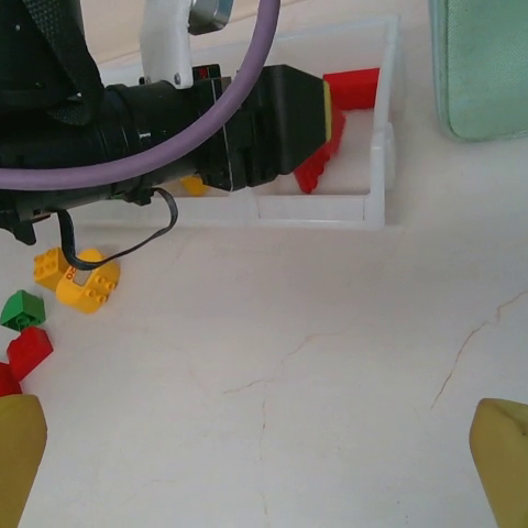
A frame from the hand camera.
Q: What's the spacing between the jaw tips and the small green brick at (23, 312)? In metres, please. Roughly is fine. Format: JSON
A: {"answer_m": 0.42}
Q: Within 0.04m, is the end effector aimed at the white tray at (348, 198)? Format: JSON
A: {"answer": false}
